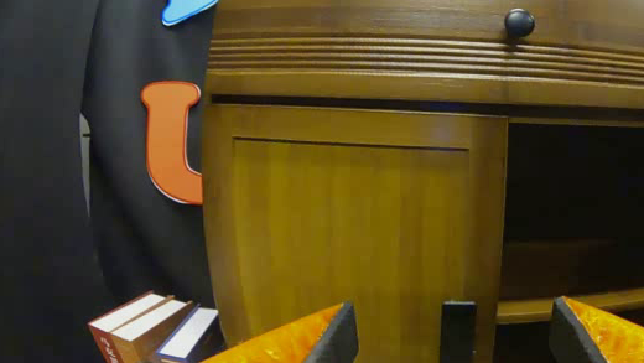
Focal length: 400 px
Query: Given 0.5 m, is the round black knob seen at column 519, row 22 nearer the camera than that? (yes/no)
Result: yes
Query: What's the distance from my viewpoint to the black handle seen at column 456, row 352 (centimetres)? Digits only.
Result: 33.1
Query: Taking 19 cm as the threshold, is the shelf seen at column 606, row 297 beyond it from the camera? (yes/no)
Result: yes
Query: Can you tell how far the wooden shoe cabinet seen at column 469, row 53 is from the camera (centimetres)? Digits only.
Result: 28.2
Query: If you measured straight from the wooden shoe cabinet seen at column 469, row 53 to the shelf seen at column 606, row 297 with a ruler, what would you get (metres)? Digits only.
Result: 0.312
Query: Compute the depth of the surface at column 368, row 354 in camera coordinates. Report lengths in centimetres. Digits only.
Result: 36.1
